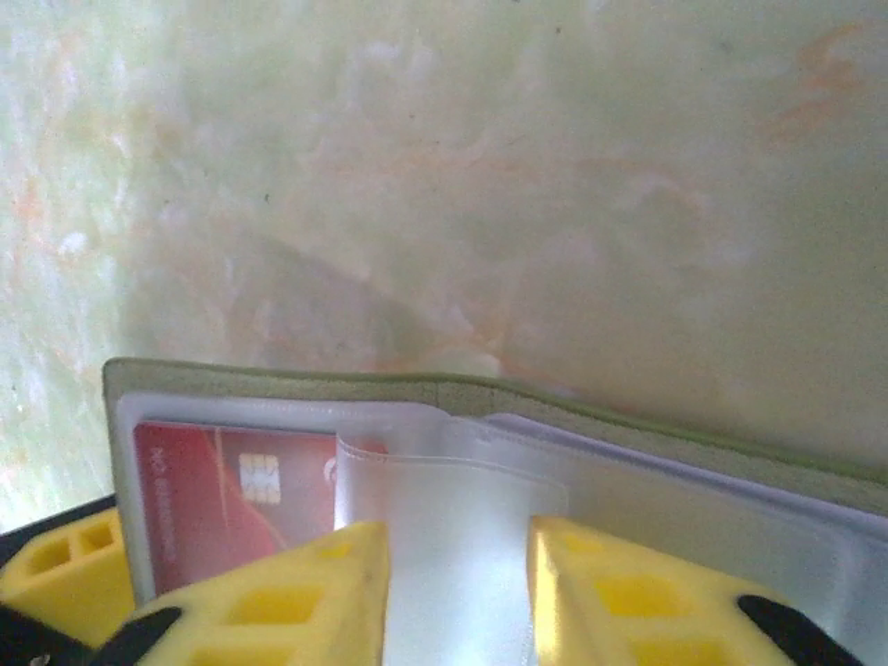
Prompt: Is the red card to the gripper's left or to its right?
Response: Left.

Prompt: How much approach distance remains between the fingertips and the red card?
Response: 0.7 in.

